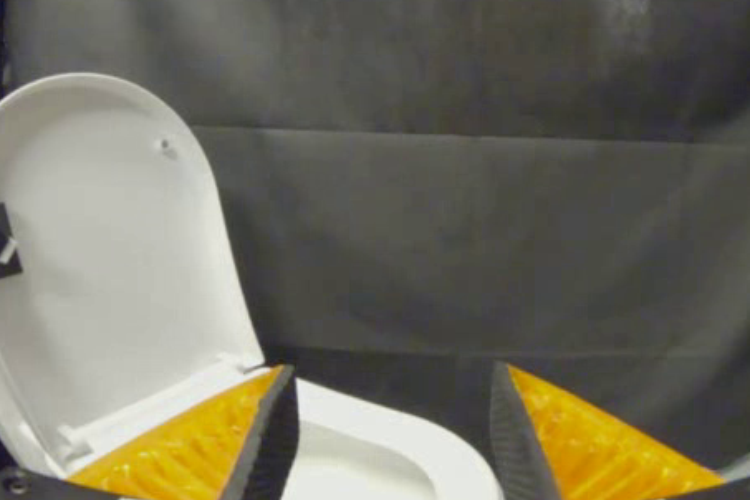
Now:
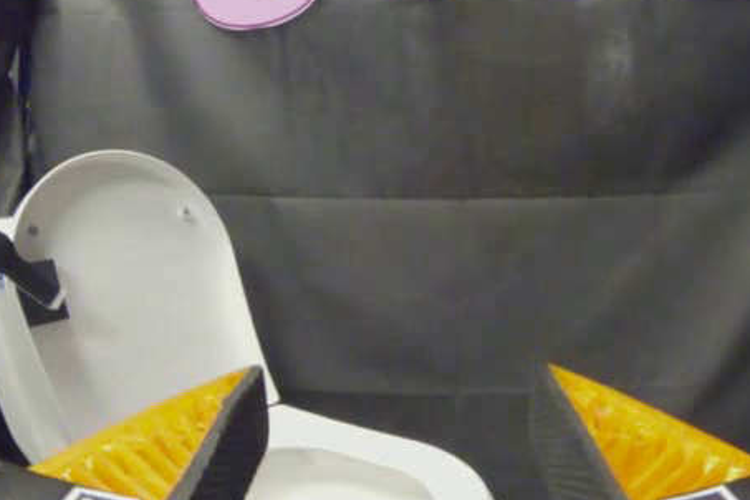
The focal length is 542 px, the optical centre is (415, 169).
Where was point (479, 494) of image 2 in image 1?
[484, 479]
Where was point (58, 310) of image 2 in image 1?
[9, 263]
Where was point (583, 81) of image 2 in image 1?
[614, 13]
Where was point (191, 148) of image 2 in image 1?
[174, 76]
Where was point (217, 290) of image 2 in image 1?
[199, 237]
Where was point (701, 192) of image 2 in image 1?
[734, 144]
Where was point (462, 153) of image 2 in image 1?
[476, 86]
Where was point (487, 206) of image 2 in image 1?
[502, 147]
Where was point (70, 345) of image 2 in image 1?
[26, 302]
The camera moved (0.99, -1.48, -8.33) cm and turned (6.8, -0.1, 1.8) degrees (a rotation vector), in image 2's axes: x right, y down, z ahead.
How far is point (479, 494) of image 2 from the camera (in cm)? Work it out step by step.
In image 1: (484, 479)
Lens distortion: too large to triangulate
Depth ≈ 42.7 cm
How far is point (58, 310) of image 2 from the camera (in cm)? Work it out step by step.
In image 1: (9, 263)
Lens distortion: too large to triangulate
Depth ≈ 43.1 cm
